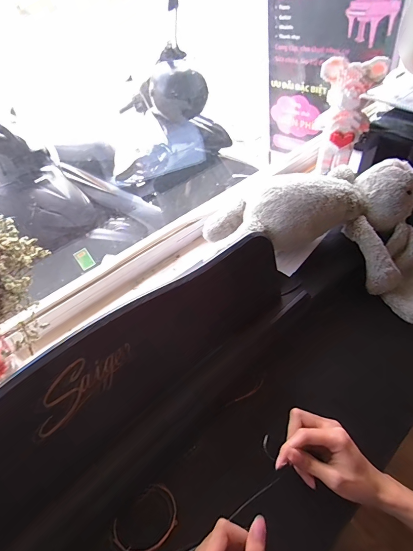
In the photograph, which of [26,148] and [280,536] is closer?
[280,536]

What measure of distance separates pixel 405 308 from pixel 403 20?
5.218 feet

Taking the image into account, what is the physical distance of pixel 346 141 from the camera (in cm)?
86.9

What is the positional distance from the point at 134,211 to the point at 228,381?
1.341 meters

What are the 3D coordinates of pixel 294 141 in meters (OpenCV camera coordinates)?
(0.578, -0.879, 2.122)

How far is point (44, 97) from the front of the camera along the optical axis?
7.409 feet

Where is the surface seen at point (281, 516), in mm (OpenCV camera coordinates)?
(132, 426, 569)

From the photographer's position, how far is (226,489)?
45.6 centimetres

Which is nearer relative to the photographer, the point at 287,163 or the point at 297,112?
the point at 287,163

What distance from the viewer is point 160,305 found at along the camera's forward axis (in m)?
0.507

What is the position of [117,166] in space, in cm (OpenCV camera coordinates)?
(-45.7, -55.9, 168.0)

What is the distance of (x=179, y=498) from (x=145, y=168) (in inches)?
58.70

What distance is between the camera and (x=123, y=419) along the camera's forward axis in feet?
1.542

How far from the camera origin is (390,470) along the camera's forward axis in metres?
1.059

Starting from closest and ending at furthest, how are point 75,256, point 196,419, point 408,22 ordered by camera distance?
point 196,419 → point 75,256 → point 408,22

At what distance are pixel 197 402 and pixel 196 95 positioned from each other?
1.198 meters

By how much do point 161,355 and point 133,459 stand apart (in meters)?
0.144

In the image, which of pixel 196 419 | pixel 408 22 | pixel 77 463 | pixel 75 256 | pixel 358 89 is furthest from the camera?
pixel 408 22

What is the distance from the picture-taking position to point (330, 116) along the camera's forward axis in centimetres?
87.3

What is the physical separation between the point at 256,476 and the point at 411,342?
109.2 cm

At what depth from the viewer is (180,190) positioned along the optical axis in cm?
165.4

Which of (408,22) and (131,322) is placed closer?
(131,322)

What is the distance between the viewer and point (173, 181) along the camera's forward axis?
149.9 centimetres
